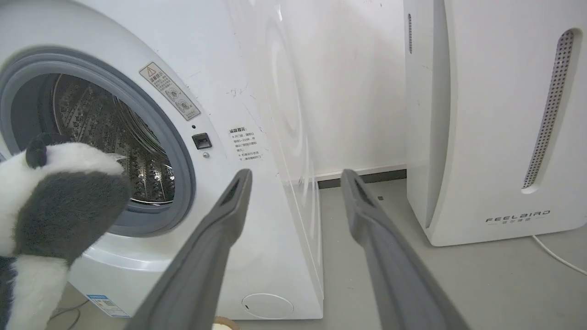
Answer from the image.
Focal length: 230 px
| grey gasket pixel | (183, 169) |
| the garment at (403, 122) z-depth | Not in the image |
